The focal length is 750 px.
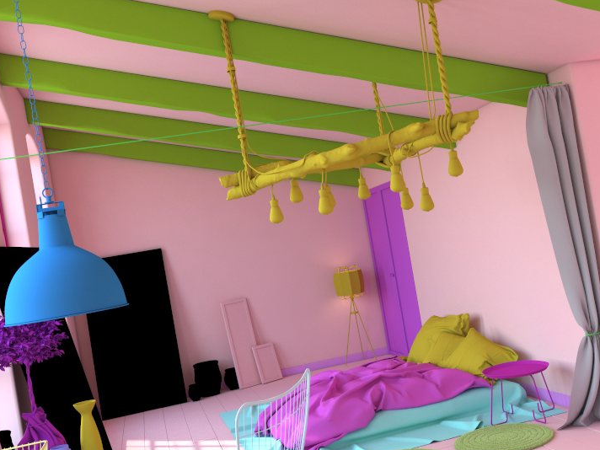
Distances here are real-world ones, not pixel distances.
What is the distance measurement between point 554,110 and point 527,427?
2.63 meters

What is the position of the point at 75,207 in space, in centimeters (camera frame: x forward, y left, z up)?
(1084, 318, 24)

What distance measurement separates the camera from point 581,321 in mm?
5878

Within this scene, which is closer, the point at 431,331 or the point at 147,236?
the point at 431,331

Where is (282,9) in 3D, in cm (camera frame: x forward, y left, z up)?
(539, 12, 154)

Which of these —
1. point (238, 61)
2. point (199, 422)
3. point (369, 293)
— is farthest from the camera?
point (369, 293)

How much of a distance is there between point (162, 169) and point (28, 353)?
733 cm

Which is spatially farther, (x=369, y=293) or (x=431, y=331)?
(x=369, y=293)

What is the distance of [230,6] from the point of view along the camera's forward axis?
17.8 ft

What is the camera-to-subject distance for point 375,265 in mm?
11611

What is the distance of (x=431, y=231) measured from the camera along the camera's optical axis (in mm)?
9175

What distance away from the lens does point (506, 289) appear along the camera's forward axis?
750 cm

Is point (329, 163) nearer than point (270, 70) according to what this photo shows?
Yes

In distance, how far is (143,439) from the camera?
8.59 metres

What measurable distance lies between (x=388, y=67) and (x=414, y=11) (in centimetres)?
77

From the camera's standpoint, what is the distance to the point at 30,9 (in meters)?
5.37

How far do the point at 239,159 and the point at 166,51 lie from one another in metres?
4.61

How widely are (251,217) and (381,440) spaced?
5290 mm

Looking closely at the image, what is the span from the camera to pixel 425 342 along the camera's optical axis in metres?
8.40

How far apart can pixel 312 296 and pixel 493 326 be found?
4.01 m

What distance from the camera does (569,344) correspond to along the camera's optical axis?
6485 millimetres

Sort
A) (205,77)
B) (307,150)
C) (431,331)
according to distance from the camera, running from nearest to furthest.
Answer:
(205,77) < (431,331) < (307,150)

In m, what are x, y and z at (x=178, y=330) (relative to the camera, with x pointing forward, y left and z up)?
(11.00, 1.77, -1.54)
